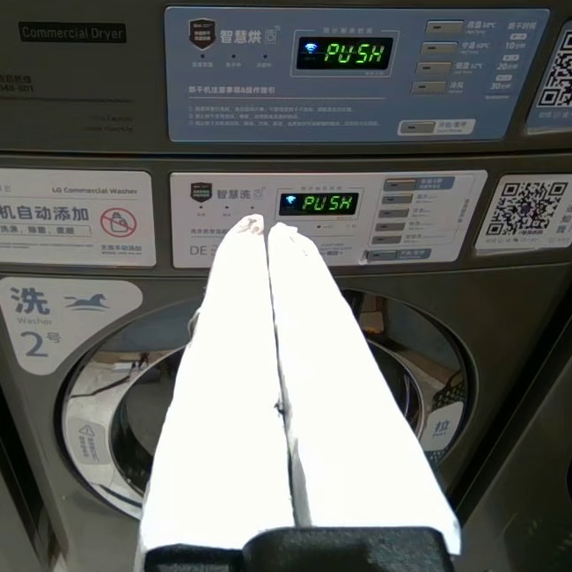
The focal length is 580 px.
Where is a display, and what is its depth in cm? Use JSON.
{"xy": [327, 54], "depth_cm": 42.4}
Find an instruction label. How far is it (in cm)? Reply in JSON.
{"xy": [33, 216], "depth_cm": 51.5}
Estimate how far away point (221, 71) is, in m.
0.427
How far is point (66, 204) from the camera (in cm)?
50.6
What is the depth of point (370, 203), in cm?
51.5
